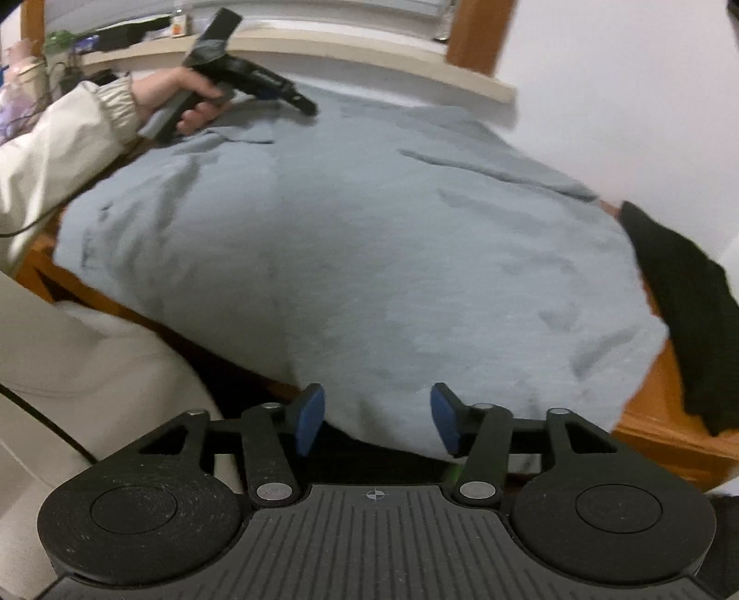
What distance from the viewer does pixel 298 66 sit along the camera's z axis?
45.0 cm

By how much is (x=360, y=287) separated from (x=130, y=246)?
214 mm

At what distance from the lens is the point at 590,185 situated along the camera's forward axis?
46.4 cm

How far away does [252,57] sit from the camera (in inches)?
17.41

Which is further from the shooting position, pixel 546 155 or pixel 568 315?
pixel 546 155

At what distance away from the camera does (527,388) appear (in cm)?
20.4

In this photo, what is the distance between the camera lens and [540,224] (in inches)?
13.30

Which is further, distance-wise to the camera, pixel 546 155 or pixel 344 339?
pixel 546 155

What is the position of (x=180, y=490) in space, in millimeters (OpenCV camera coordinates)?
(-38, 34, 52)

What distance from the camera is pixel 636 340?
254 mm

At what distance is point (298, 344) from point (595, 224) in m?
0.392

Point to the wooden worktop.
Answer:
(655, 434)

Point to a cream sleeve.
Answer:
(69, 138)

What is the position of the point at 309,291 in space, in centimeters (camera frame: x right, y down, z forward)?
(-4.5, -1.7, 23.0)

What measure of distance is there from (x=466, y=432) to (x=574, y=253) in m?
0.312

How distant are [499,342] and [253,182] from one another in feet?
0.867

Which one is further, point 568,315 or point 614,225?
point 614,225

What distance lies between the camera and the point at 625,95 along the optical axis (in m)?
0.329

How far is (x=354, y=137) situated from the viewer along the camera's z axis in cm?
37.1
